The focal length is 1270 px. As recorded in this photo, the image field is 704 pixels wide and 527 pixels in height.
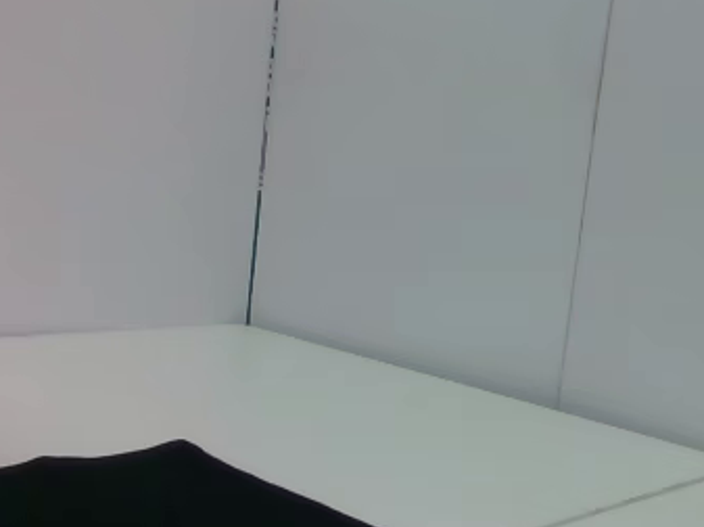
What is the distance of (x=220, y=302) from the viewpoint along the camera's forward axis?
4.279 feet

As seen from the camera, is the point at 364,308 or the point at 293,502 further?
the point at 364,308

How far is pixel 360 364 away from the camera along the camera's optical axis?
1.178 m

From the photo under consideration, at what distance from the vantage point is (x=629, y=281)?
1.053m

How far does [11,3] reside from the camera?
1093mm

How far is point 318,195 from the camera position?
1268mm

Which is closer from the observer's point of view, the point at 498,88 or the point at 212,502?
the point at 212,502

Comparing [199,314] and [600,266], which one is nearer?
[600,266]

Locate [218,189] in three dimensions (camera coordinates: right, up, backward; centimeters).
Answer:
(-13.1, 7.3, -127.7)

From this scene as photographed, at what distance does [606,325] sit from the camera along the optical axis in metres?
1.066

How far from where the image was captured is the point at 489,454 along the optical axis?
912 millimetres

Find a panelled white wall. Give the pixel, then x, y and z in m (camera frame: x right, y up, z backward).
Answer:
[423, 93], at (0.066, 0.158, -1.188)

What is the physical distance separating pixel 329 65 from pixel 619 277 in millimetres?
376

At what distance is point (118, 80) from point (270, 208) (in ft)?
0.693

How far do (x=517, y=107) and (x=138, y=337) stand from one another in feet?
1.340

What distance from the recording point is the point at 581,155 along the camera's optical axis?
3.549 ft

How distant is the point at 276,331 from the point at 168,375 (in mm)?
261

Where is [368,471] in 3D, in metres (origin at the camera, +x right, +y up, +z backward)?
(0.011, -0.138, -0.836)
